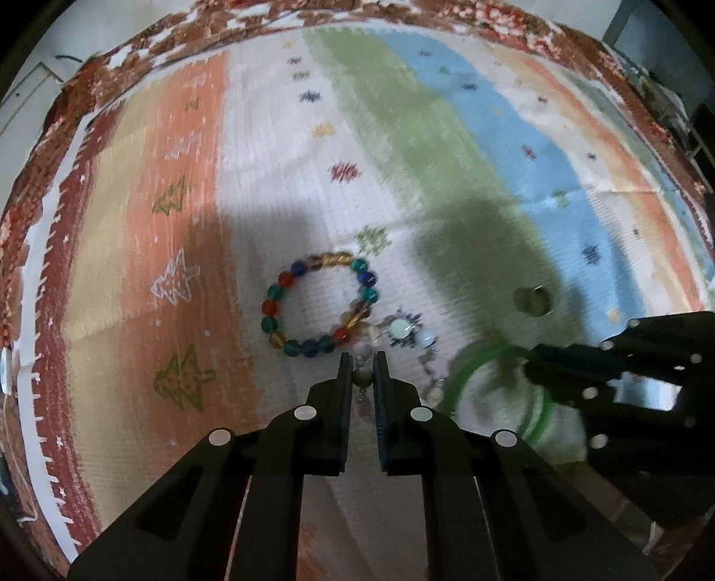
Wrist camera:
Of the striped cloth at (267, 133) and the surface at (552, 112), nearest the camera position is the striped cloth at (267, 133).
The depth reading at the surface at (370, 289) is 154 millimeters.
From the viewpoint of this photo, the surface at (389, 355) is 145 millimeters away.
